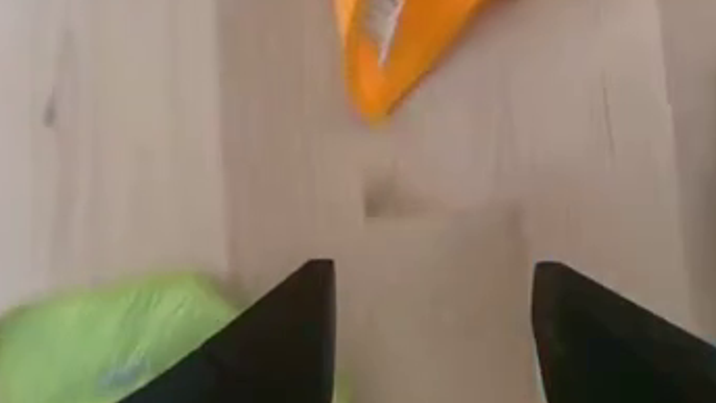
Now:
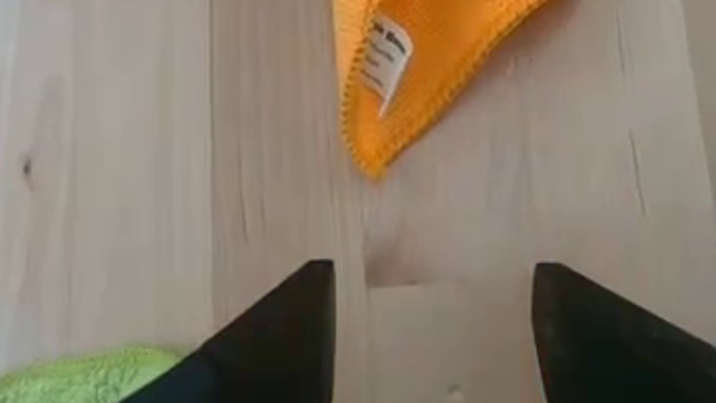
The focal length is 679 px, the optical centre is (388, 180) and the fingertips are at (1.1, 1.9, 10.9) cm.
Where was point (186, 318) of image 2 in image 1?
[207, 244]
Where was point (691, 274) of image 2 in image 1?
[652, 206]
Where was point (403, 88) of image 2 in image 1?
[399, 40]
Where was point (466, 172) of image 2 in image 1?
[458, 114]
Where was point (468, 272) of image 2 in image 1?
[457, 206]
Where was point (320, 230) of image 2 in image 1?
[325, 170]
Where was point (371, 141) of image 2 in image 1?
[372, 88]
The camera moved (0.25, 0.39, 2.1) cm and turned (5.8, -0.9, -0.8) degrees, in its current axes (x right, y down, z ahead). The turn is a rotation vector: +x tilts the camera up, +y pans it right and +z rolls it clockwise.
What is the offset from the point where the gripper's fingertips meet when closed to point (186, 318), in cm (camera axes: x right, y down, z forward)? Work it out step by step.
Same point in image 1: (207, 244)
Lens distortion: small
Without the rotation = (207, 244) rotated by (-5.8, 0.9, 0.8) degrees = (214, 311)
Disparity in x = 214 - 186 = 28 px
Pixels from centre = 214 - 388 = -174 px
Depth = (focal length * move right - pixels from centre * move ahead) / disparity = (679 * 0.25 - (-174) * 2.1) / 28 = (169.75 - (-365.4)) / 28 = 535.15 / 28 = 19.1 cm
Right of the camera = (x - centre x) * depth / focal length = (186 - 388) * 19.1 / 679 = -5.7 cm
Down from the camera = (y - centre y) * depth / focal length = (318 - 180) * 19.1 / 679 = 3.9 cm
Offset = (right, down, depth) - fingertips = (-5.7, 3.9, 19.1) - (1.1, 1.9, 10.9) = (-6.8, 2.0, 8.2) cm
If I closed now, would that point be between the fingertips? no
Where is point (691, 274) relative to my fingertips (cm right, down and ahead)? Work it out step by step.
Same point in image 1: (652, 206)
Lens distortion: small
Without the rotation = (652, 206) rotated by (-5.8, 0.9, 0.8) degrees = (666, 280)
Disparity in x = 666 - 691 = -25 px
Pixels from centre = 666 - 388 = 278 px
Depth = (focal length * move right - pixels from centre * move ahead) / disparity = (679 * 0.25 - 278 * 2.1) / (-25) = (169.75 - 583.8) / (-25) = -414.05 / (-25) = 16.6 cm
Right of the camera = (x - centre x) * depth / focal length = (691 - 388) * 16.6 / 679 = 7.4 cm
Down from the camera = (y - centre y) * depth / focal length = (274 - 180) * 16.6 / 679 = 2.3 cm
Offset = (right, down, depth) - fingertips = (7.4, 2.3, 16.6) - (1.1, 1.9, 10.9) = (6.3, 0.4, 5.7) cm
If I closed now, would that point be between the fingertips? no
